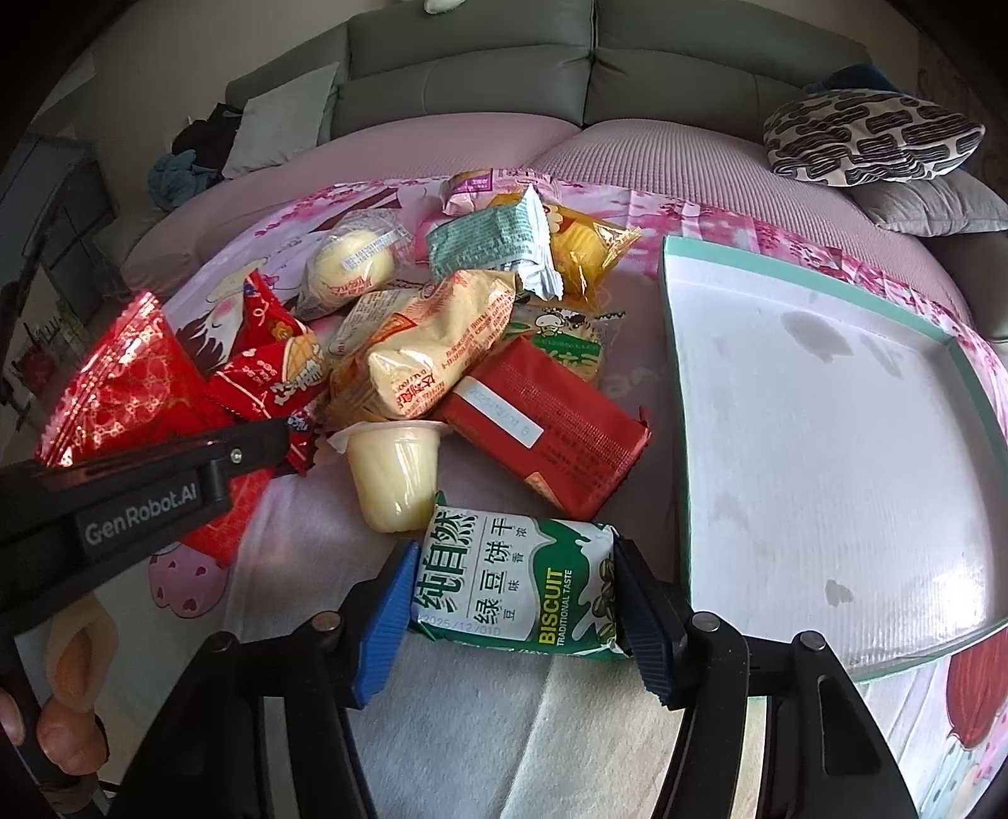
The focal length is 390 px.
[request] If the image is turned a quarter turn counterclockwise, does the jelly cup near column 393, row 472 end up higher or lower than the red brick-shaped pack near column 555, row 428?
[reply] lower
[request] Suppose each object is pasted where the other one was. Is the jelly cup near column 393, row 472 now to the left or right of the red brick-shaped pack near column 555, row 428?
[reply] right
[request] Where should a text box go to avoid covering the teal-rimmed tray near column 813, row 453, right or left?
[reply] left
